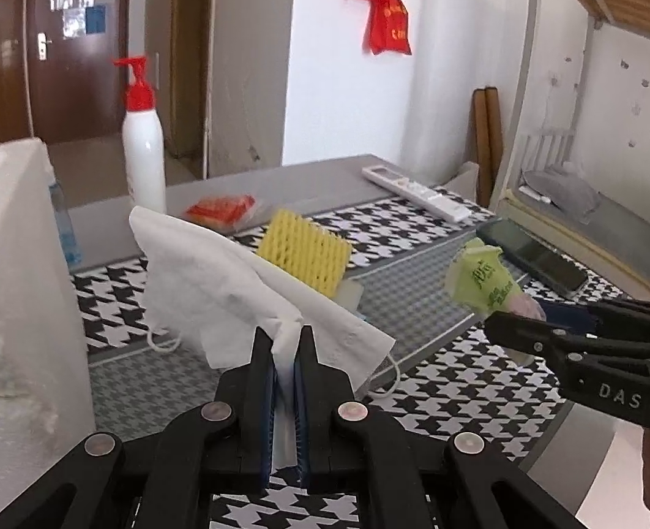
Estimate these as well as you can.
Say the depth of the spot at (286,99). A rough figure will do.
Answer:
136 cm
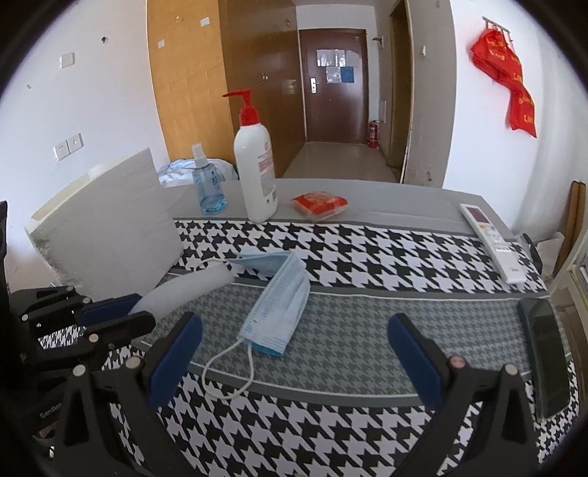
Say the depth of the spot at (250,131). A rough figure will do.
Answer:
26 cm
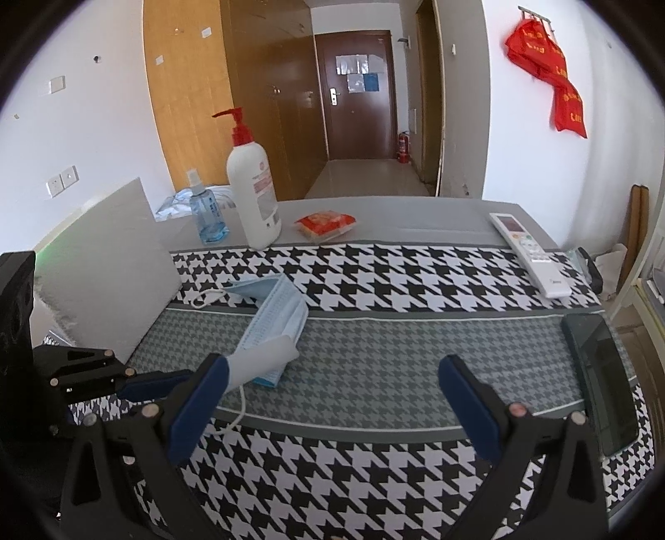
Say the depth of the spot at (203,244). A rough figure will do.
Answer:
39 cm
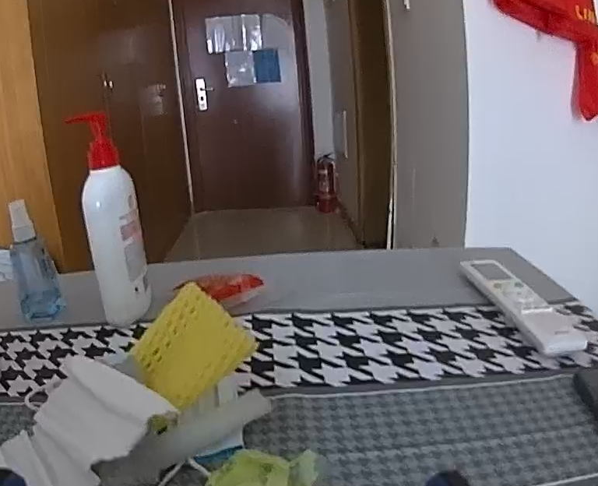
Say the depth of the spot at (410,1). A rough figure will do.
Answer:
163 cm
